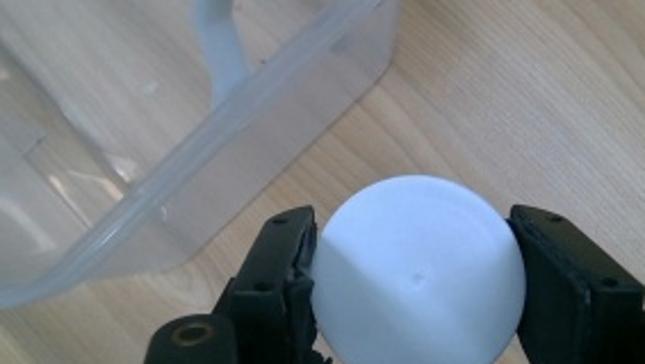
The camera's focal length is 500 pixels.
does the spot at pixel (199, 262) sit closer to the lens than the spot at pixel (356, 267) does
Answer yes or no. no
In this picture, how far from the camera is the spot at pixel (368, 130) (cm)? ~23.9 cm
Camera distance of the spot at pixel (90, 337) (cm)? ~23.6 cm
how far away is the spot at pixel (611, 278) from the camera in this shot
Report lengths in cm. ~6.7 cm
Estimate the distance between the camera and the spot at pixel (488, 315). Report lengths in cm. ~8.2 cm
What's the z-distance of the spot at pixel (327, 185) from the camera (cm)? ~23.6 cm
